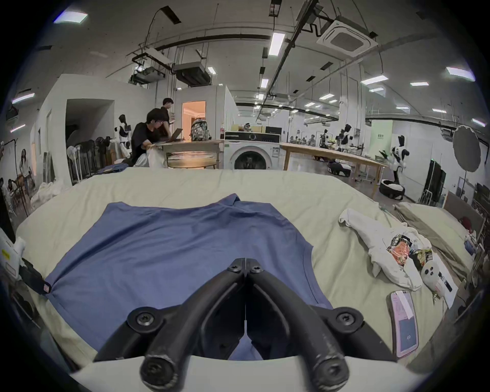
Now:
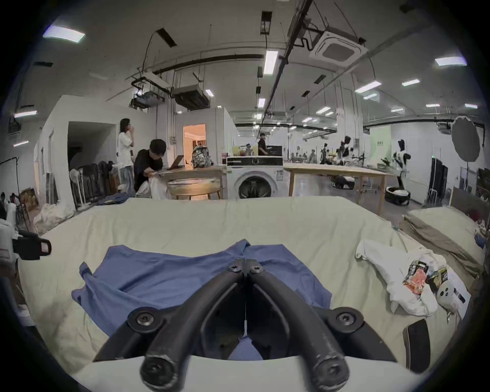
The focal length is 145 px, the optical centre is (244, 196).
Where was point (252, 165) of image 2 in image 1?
[249, 140]
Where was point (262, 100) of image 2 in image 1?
[266, 81]
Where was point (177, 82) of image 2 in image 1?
[179, 58]
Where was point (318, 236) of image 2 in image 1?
[305, 202]
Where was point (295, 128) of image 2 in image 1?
[296, 111]
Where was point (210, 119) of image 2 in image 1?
[211, 97]
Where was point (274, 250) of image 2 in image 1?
[262, 207]
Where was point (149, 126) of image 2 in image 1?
[148, 102]
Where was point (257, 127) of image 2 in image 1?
[258, 107]
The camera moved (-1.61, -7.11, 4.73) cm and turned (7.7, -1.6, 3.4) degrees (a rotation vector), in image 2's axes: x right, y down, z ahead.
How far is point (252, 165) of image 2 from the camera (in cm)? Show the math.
Match in image 1: (249, 140)
Lens distortion: small
Without the rotation = (249, 140) rotated by (-7.7, 1.6, -3.4) degrees = (250, 161)
Parallax in y = 161 − 165 = -4 px, too small to triangulate
Depth ≈ 146.1 cm
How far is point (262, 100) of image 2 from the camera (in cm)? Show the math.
Match in image 1: (266, 81)
Lens distortion: too large to triangulate
Depth ≈ 611.9 cm
